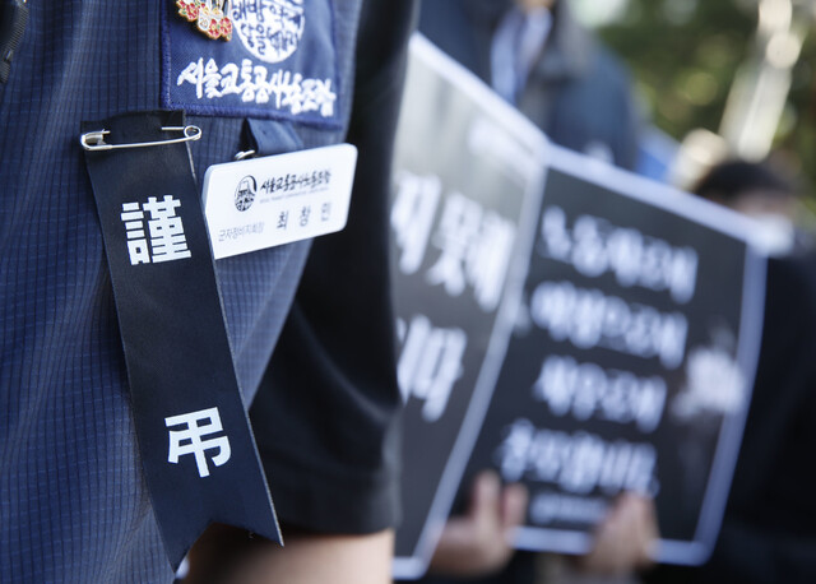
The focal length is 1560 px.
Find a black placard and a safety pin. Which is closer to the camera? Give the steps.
Black placard: pixel (453, 277), depth ~ 108.3 cm
Safety pin: pixel (102, 146), depth ~ 64.0 cm
Compare the depths: 64.0 < 108.3
Closer to the camera: safety pin
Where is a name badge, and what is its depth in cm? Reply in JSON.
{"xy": [278, 198], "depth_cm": 70.4}
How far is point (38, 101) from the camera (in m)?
0.63
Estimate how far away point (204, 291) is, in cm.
66.4
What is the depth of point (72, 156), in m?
0.64
